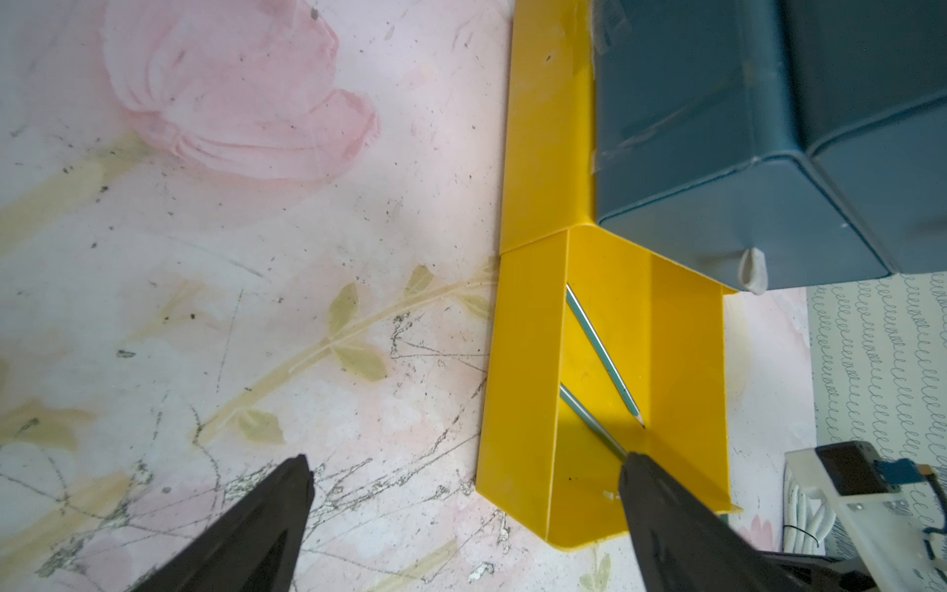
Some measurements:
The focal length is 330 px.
Let me know the depth of the yellow lowest drawer at x=547, y=467. Roughly is fine. Use a full sentence. The camera is separated from the yellow lowest drawer at x=547, y=467 by 15 cm.
Measure the sideways offset of the yellow lowest drawer at x=547, y=467 from the jaws. Roughly is fine. Use a full sentence. The TCP must translate sideways to align with the yellow lowest drawer at x=547, y=467, by 4 cm right.
